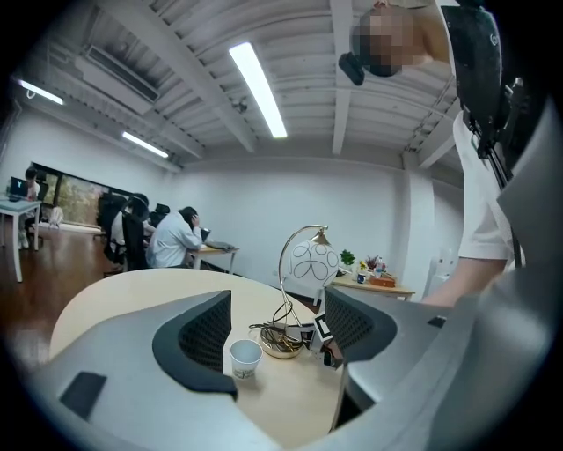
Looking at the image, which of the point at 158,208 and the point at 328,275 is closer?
the point at 328,275

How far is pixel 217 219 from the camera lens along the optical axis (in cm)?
285.7

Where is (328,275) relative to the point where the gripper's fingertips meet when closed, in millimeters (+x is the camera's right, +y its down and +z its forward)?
(111, 71, 183)

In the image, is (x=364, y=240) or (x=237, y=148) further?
(x=237, y=148)

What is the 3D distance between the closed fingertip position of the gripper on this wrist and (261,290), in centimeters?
76.2

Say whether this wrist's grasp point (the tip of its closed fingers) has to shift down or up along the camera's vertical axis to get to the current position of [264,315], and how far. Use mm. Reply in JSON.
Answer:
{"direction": "down", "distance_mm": 368}

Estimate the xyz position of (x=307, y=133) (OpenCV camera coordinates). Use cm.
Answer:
(54.5, -168.9, 218.6)

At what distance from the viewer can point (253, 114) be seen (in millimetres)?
1928

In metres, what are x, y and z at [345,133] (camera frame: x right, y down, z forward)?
(1.190, -1.599, 1.948)

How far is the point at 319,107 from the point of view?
1.547 meters

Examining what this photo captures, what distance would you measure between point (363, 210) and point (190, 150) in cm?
410.6

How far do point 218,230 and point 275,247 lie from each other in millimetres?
1384

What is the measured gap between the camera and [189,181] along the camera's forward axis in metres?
3.299

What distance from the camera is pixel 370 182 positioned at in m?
2.068

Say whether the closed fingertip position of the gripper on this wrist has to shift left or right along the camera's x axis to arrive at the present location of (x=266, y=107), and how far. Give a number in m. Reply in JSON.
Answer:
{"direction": "left", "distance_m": 0.133}

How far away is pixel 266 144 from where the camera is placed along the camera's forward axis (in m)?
2.585

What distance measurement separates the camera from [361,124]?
163.9 cm

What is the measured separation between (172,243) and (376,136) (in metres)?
3.281

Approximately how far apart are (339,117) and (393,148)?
4.863 ft

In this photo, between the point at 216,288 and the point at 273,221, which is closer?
the point at 216,288

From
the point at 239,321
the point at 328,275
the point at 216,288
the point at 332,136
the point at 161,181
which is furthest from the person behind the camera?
the point at 161,181

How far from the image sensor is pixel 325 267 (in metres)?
0.295

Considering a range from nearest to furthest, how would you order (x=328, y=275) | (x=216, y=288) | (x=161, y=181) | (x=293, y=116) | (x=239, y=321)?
1. (x=328, y=275)
2. (x=239, y=321)
3. (x=216, y=288)
4. (x=293, y=116)
5. (x=161, y=181)

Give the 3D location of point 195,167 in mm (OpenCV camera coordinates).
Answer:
(-2385, -1594, 3293)

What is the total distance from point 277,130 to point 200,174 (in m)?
2.706

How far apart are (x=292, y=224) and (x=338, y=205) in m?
0.882

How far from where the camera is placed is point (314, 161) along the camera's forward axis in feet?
7.793
